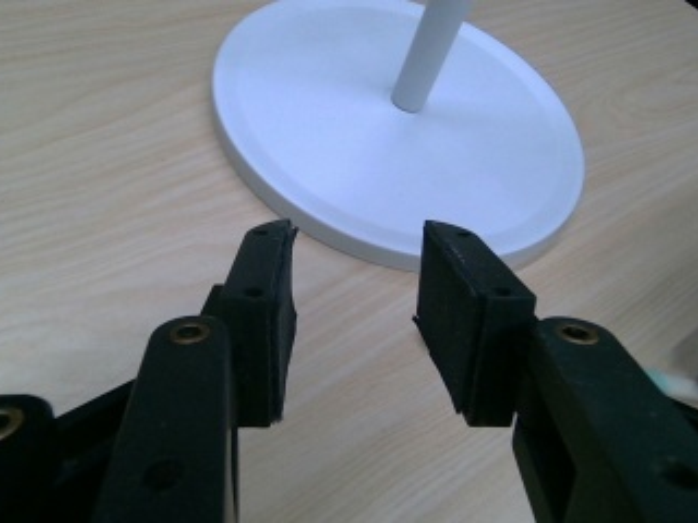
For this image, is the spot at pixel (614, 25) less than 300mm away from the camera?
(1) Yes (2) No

(2)

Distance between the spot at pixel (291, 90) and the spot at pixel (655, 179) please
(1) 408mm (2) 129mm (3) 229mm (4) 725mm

(3)

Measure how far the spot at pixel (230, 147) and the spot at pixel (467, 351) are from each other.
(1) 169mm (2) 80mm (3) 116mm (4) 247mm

(1)

